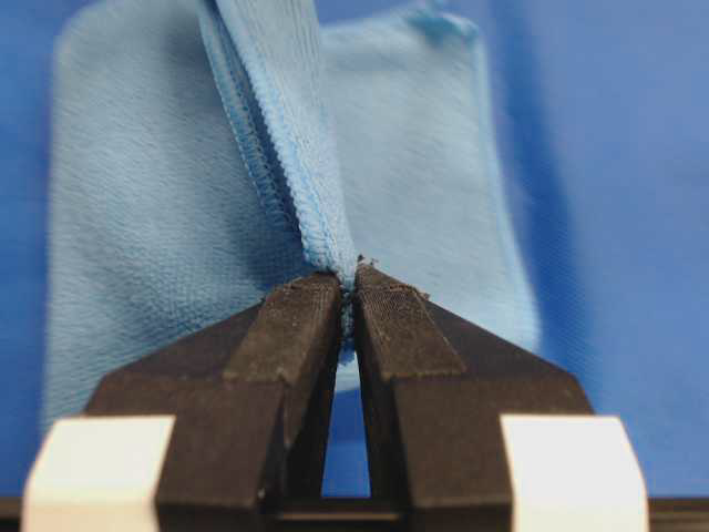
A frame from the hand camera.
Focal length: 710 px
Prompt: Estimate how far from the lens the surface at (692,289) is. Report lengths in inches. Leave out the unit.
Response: 9.1

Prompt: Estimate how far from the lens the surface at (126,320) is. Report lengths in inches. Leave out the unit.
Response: 8.3

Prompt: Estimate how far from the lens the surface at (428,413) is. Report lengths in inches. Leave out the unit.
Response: 3.5

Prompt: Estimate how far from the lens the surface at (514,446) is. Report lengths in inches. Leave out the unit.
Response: 3.1

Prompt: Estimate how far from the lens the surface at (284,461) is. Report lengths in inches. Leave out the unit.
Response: 3.6

